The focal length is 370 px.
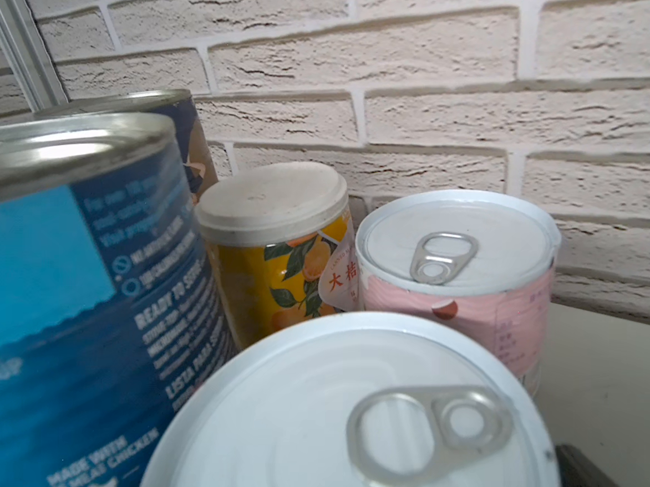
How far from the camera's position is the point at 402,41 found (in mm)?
296

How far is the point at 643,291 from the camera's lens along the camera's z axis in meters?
0.270

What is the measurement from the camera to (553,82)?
0.249m

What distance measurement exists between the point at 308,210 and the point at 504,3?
0.215m

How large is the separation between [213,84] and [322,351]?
0.402 m

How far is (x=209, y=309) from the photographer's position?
0.114 meters

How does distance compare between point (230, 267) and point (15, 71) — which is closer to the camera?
point (230, 267)

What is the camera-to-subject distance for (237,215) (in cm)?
15.0

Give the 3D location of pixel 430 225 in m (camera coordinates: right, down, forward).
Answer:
(0.043, -0.007, 0.147)

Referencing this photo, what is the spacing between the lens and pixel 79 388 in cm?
8.2

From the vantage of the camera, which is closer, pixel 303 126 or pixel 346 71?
pixel 346 71

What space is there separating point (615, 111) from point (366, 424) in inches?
10.92

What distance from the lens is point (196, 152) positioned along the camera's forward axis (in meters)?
0.219

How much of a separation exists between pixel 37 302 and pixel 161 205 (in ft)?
0.097

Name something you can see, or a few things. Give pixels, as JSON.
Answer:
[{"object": "white-topped can", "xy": [341, 449]}]

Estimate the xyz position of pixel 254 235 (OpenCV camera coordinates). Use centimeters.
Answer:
(-2.5, -0.3, 14.6)

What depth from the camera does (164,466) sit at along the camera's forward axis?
0.250 ft
